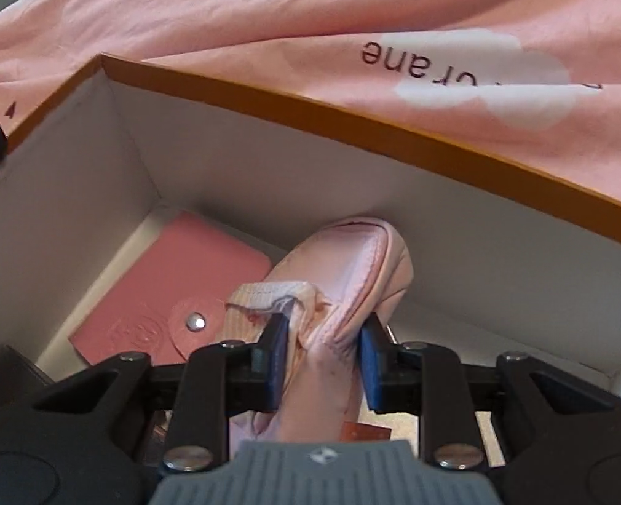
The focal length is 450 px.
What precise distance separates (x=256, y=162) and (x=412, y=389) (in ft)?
0.445

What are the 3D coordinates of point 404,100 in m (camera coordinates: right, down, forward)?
(0.060, -0.096, 0.278)

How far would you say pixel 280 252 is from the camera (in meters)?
0.254

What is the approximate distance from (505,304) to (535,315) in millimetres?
16

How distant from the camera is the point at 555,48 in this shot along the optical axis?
0.264 meters

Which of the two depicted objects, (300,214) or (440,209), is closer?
(440,209)

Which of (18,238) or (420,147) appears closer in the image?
(420,147)

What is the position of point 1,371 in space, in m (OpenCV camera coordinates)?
(-0.159, 0.065, 0.194)

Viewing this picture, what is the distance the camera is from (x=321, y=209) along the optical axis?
0.207m

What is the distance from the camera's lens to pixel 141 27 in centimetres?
32.8

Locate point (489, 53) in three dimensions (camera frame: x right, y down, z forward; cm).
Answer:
(12.3, -13.5, 27.9)

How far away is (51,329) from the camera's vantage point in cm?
23.3

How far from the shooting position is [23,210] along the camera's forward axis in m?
0.192

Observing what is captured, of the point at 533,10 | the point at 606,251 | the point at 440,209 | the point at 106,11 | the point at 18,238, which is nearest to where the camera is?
the point at 606,251

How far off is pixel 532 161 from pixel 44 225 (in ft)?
0.906

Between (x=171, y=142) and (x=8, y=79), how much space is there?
247 mm

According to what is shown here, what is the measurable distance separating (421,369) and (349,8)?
0.291 meters

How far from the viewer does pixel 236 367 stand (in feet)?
0.322

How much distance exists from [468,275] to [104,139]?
0.636ft

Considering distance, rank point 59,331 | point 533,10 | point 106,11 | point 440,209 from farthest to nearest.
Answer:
point 106,11, point 533,10, point 59,331, point 440,209

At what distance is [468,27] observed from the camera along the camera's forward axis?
0.296 meters

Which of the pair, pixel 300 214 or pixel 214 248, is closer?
pixel 300 214

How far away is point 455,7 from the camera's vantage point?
0.297m
